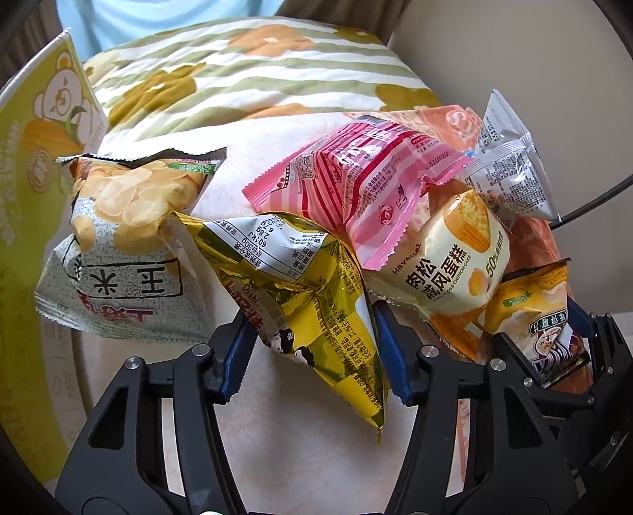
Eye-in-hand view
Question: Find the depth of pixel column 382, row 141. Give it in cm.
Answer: 11.9 cm

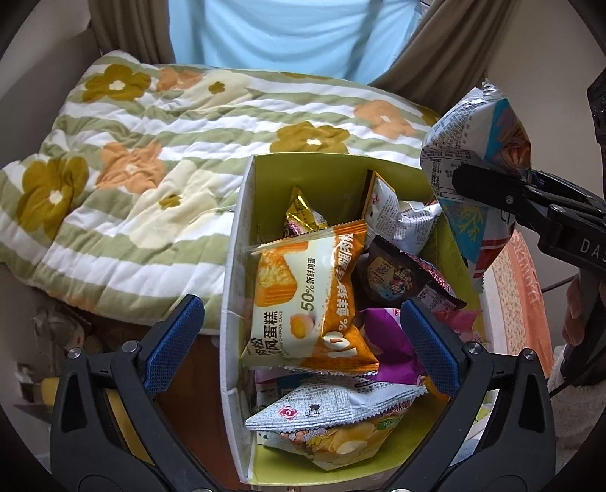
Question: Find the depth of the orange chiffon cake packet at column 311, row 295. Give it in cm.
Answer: 14.5 cm

